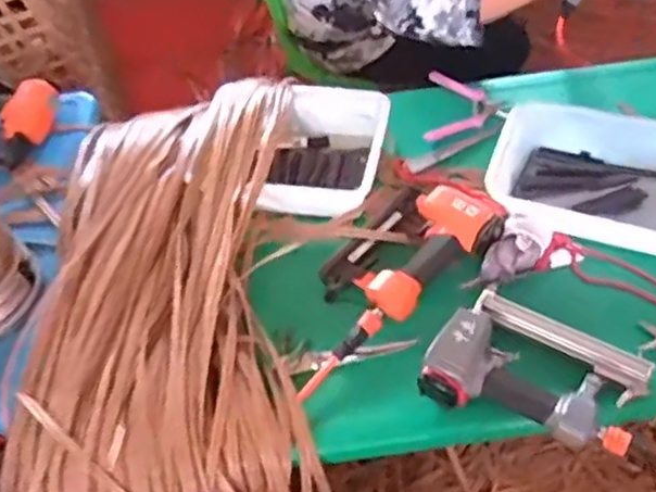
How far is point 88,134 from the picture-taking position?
1130 mm

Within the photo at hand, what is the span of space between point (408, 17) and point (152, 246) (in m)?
0.550

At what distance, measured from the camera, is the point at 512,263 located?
0.871 meters

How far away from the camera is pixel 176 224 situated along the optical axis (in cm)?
92.8

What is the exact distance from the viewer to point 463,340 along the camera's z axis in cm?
78.7

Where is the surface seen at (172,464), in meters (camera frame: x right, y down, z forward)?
(-0.169, 0.240, 0.789)

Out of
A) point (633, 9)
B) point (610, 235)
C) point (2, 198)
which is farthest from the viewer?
point (633, 9)

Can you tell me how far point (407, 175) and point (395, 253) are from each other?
152 mm

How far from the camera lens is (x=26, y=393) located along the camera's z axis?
0.854 metres

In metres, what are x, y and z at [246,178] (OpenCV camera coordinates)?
(-0.110, -0.093, 0.963)

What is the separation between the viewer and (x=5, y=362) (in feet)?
3.007

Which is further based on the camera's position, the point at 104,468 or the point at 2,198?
the point at 2,198

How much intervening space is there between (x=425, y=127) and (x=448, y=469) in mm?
570

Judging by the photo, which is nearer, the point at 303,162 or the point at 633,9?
the point at 303,162

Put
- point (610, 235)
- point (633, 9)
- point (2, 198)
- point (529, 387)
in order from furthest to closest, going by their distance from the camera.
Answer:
point (633, 9) > point (2, 198) > point (610, 235) > point (529, 387)

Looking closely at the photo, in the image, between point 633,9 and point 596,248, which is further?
point 633,9

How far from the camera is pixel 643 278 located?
2.828 feet

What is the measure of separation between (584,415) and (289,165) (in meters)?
0.567

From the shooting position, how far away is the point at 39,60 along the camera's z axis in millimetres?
1337

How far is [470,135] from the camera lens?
1.072 meters

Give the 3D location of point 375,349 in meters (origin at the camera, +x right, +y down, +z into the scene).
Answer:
(0.059, 0.124, 0.841)

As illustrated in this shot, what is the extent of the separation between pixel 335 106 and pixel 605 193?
0.411m

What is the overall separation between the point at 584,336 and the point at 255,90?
1.915 feet
